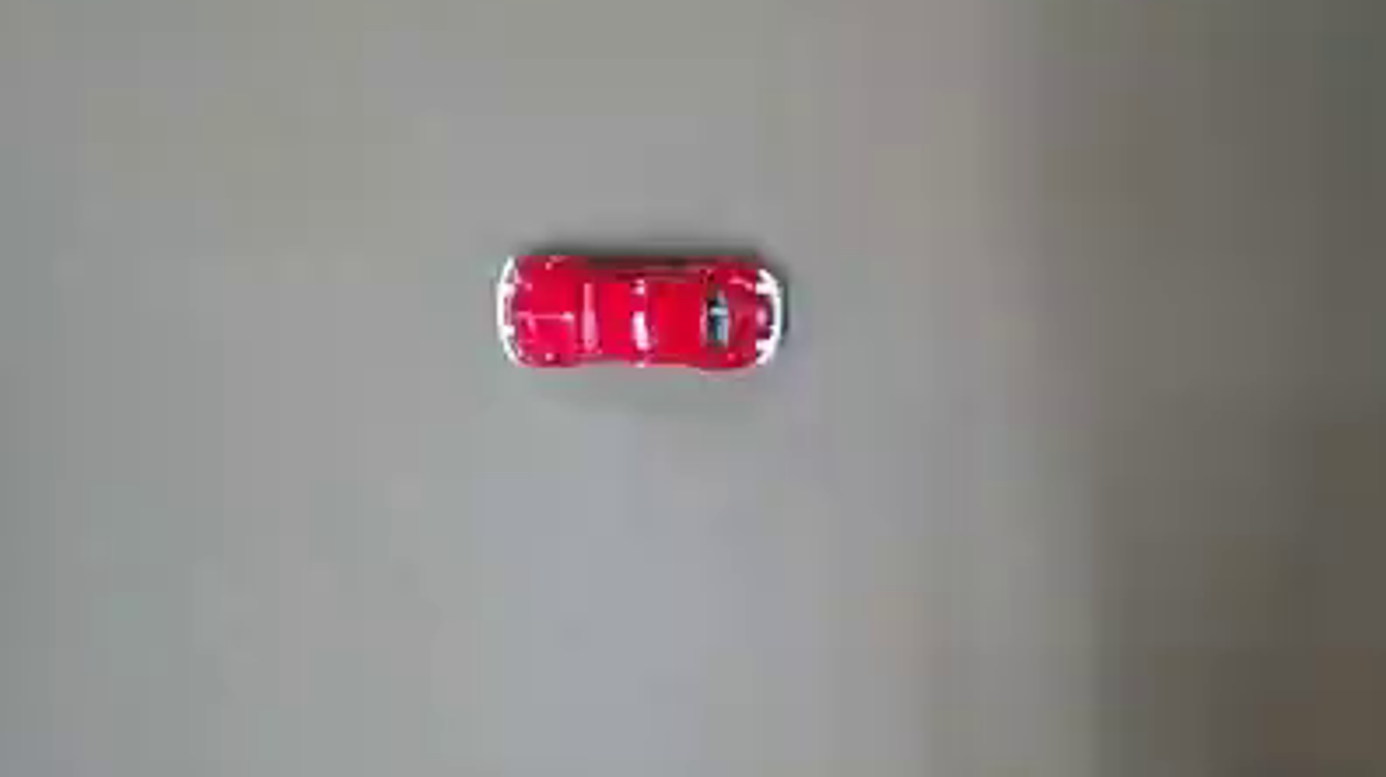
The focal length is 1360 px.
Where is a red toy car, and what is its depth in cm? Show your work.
Position in the image: (568, 313)
Endpoints: (498, 310), (781, 316)
Size in pixels = sqrt((781 - 498)^2 + (316 - 310)^2) = 283 px
Actual size: about 11.7 cm
Distance from the camera = focal length * actual size / size in pixels = 1360 * 11.7 / 283 = 56.2 cm
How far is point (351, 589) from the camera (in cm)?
59.8
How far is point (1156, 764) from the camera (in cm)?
60.6
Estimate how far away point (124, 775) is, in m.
0.613
